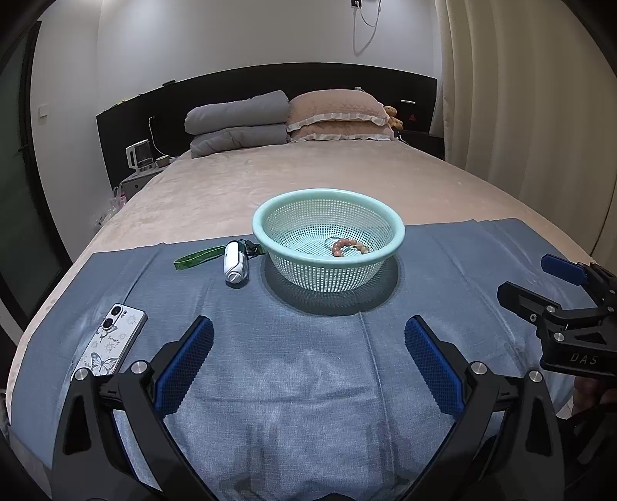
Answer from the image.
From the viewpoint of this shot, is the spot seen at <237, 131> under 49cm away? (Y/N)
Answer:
N
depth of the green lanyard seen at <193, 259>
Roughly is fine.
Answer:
approximately 36cm
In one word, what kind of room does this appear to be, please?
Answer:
Bedroom
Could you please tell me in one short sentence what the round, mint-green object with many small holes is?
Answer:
It is a plastic basket.
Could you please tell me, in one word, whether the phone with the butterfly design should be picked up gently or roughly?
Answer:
Gently
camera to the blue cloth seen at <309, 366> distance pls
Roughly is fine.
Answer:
approximately 23cm
